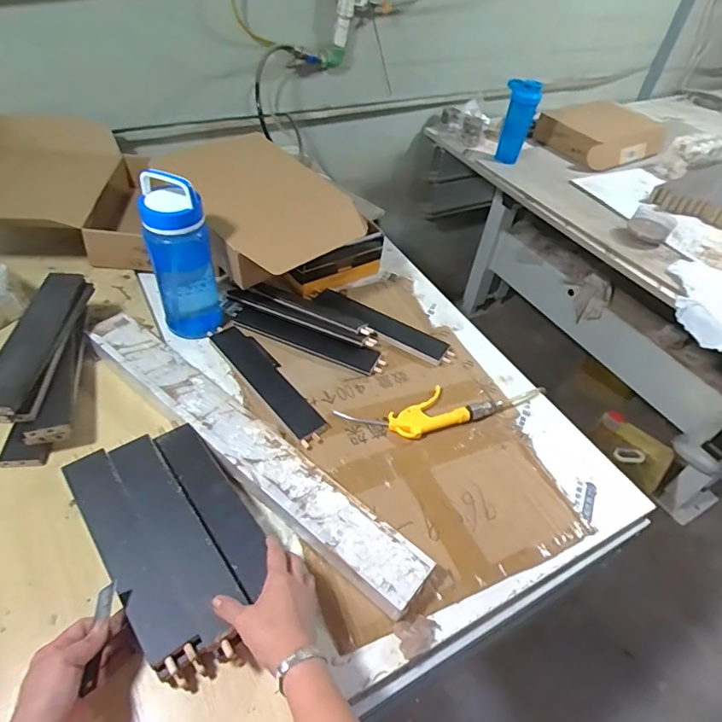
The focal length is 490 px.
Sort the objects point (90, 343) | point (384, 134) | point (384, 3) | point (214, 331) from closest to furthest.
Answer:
point (90, 343) → point (214, 331) → point (384, 3) → point (384, 134)

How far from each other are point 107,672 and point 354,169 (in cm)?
152.2

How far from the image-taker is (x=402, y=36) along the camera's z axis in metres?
1.42

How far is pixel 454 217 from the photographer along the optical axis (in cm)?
195.3

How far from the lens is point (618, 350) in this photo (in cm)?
173.9

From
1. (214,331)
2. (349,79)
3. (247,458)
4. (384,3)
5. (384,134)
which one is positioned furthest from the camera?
(384,134)

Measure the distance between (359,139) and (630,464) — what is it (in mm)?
1315

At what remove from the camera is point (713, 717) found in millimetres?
1274

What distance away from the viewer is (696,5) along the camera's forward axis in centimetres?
191.2

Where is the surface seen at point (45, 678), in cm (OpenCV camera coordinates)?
(-27.4, 27.5, 42.8)

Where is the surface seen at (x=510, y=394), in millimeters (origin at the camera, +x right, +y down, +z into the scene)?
(266, 60, 876)

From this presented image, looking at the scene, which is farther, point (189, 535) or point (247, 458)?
point (247, 458)

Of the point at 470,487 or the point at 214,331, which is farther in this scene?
the point at 214,331

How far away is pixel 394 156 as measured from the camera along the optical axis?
5.629 ft

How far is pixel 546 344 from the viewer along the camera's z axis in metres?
2.16

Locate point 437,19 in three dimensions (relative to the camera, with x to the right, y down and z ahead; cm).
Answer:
(22.7, -101.4, 146.3)

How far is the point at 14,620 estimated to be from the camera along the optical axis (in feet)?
1.80

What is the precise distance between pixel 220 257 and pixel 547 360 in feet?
5.35

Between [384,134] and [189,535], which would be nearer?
[189,535]

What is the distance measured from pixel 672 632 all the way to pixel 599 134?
1487 mm

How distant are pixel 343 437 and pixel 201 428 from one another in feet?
0.70

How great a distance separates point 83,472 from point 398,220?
59.28 inches

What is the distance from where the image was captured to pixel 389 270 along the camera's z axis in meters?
1.13
